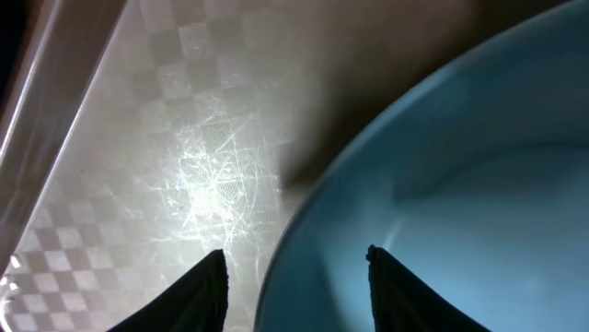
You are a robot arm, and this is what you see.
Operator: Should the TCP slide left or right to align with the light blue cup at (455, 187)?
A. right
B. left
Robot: A.
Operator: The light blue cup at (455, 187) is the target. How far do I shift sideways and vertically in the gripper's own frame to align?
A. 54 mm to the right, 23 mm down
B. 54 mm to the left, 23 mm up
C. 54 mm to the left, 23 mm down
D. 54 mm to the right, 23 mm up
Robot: D.
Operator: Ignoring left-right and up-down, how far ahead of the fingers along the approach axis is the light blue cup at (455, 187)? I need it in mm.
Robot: 15 mm
